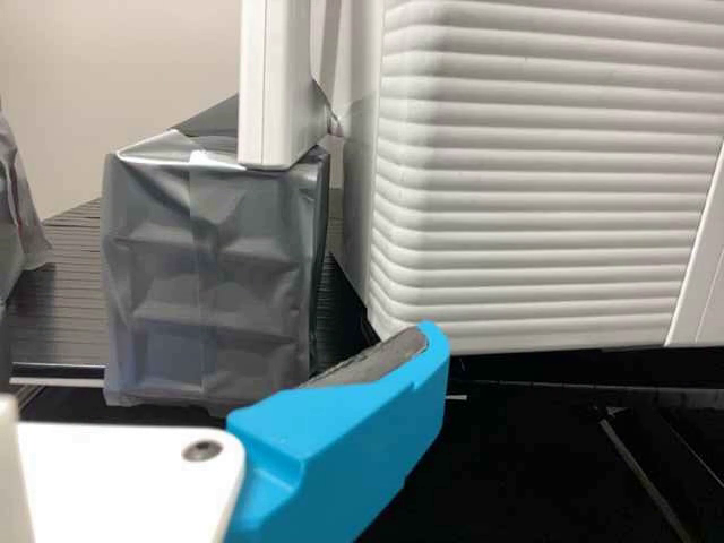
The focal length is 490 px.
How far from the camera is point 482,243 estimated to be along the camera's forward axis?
189 mm

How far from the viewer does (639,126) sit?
0.179 metres

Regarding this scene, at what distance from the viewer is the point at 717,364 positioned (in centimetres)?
29.0

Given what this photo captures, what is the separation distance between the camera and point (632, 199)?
0.188 m

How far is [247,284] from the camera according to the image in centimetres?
21.2

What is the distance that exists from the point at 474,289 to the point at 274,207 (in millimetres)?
87

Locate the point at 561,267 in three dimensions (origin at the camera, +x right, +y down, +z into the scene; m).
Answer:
(0.079, -0.002, 0.196)

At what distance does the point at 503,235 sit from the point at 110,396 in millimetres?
193

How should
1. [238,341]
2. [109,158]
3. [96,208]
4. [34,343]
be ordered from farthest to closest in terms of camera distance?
[96,208], [34,343], [238,341], [109,158]

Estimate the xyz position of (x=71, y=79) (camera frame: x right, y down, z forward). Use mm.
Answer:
(-486, -324, 839)

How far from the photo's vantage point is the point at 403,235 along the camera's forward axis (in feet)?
0.617

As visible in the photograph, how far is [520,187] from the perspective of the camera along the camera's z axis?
0.601ft

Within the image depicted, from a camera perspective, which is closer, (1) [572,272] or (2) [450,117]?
(2) [450,117]

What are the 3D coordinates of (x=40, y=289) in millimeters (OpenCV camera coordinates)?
(-227, 12, 354)

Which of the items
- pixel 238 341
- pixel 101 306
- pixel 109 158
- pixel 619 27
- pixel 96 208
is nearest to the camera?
pixel 619 27

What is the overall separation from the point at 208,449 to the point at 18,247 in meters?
0.338

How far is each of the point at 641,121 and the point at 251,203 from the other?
0.148 meters

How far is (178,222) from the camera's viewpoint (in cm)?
20.2

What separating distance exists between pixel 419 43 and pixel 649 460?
0.335m

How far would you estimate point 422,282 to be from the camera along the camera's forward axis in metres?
0.191

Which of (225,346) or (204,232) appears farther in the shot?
(225,346)

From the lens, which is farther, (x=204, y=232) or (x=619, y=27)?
(x=204, y=232)

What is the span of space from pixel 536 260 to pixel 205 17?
779mm
